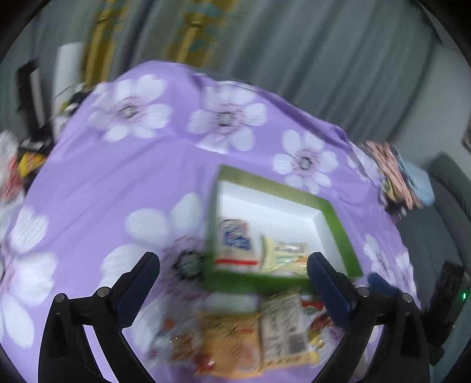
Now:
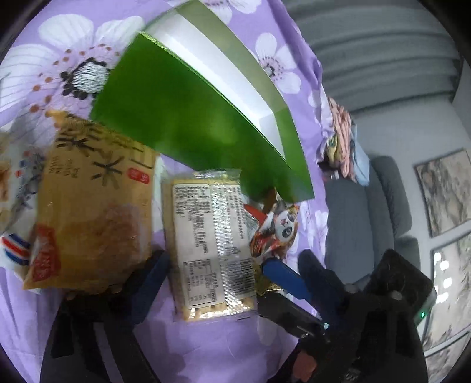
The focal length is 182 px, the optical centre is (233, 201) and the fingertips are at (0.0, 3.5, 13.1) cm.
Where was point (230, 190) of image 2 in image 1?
[292, 299]
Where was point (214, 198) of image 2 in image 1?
[282, 309]
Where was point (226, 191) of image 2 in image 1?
[290, 300]
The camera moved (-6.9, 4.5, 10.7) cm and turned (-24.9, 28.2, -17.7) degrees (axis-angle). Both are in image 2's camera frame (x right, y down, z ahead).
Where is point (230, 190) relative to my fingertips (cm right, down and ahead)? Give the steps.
In image 1: (292, 299)
Lens distortion: too large to triangulate
Depth by eye ≈ 12.9 cm
Right of the camera = (x − centre x) × depth ÷ focal length = (230 − 233) × 12.9 ÷ 182 = -0.2 cm
Down from the camera = (y − centre y) × depth ÷ focal length = (190 − 201) × 12.9 ÷ 182 = -0.8 cm
From the fingertips = (right, down, depth) − fingertips = (-0.2, -0.8, 12.9) − (0.0, 3.5, 13.1) = (-0.2, -4.3, -0.2) cm
Would closing now pinch that exact spot? no
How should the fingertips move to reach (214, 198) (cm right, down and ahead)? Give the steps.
In image 1: (282, 309)
Lens distortion: too large to triangulate
Depth by eye ≈ 12.3 cm
Right of the camera = (x − centre x) × depth ÷ focal length = (214 − 233) × 12.3 ÷ 182 = -1.3 cm
Down from the camera = (y − centre y) × depth ÷ focal length = (198 − 201) × 12.3 ÷ 182 = -0.2 cm
From the fingertips = (right, down, depth) − fingertips = (-1.3, -0.2, 12.3) − (0.0, 3.5, 13.1) = (-1.3, -3.7, -0.8) cm
Would closing now pinch that exact spot? no
